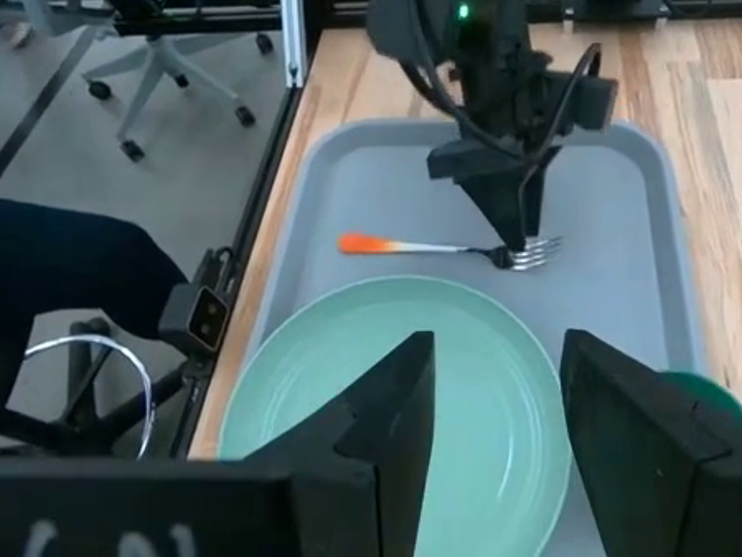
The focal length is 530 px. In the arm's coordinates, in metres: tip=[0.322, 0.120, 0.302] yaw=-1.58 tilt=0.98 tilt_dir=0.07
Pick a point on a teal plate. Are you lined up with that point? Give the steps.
Teal plate: pixel (498, 473)
Spot straight below the gripper: (518, 548)
Offset right in the image ≈ -0.011 m
Offset up in the image ≈ 0.048 m
Image right, in the arm's axes = (cos(yaw), sin(yaw)) = (cos(-1.58), sin(-1.58)) = (-0.009, -1.000)
Image up, in the arm's axes = (-sin(yaw), cos(yaw)) = (1.000, -0.009)
Move = offset right * image right + offset up * image up = -0.011 * (-0.009, -1.000) + 0.048 * (1.000, -0.009) = (0.048, 0.011) m
Goal = tip + move = (0.322, 0.120) + (0.048, 0.011) = (0.370, 0.131) m
Length of the move = sqrt(0.048^2 + 0.011^2) = 0.049 m
Lined up (within 0.02 m)? 0.049 >= 0.02, so no
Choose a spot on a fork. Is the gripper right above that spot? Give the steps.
Fork: pixel (355, 243)
Spot straight below the gripper: (518, 548)
Offset right in the image ≈ -0.138 m
Offset up in the image ≈ 0.265 m
Image right, in the arm's axes = (cos(yaw), sin(yaw)) = (cos(-1.58), sin(-1.58)) = (-0.009, -1.000)
Image up, in the arm's axes = (-sin(yaw), cos(yaw)) = (1.000, -0.009)
Move = offset right * image right + offset up * image up = -0.138 * (-0.009, -1.000) + 0.265 * (1.000, -0.009) = (0.266, 0.136) m
Goal = tip + move = (0.322, 0.120) + (0.266, 0.136) = (0.588, 0.256) m
Length of the move = sqrt(0.266^2 + 0.136^2) = 0.299 m
Lined up (within 0.02 m)? 0.299 >= 0.02, so no
